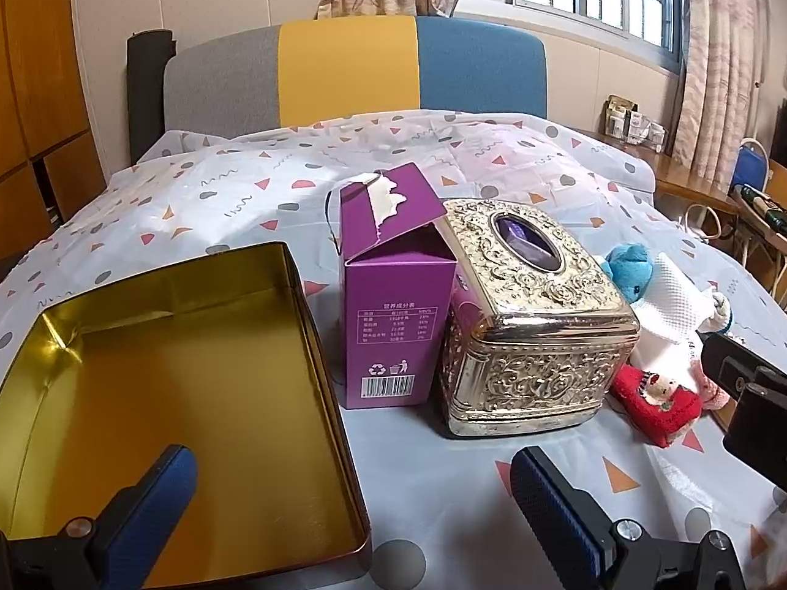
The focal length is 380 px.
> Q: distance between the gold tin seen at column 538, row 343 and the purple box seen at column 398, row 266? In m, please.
0.09 m
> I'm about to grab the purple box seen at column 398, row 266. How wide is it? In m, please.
0.06 m
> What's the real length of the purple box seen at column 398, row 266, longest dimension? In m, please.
0.16 m
